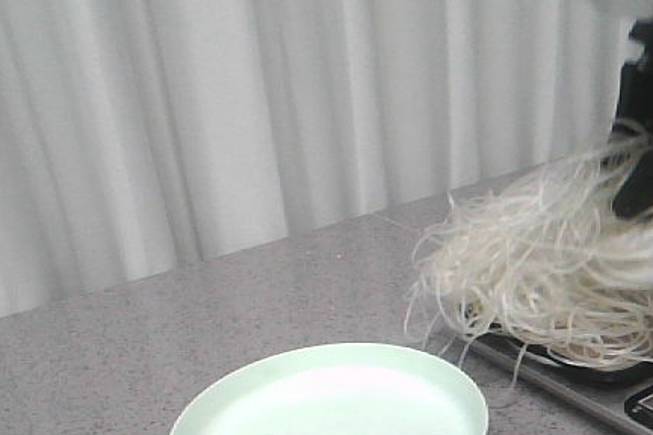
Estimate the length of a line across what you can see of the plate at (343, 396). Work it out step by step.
Physical span ≈ 18.6 cm
Edges: (172, 433), (487, 422)
Span in pixels = sqrt((487 - 172)^2 + (433 - 422)^2) = 315 px
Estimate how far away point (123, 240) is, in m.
0.742
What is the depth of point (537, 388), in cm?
46.7
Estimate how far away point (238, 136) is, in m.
0.758
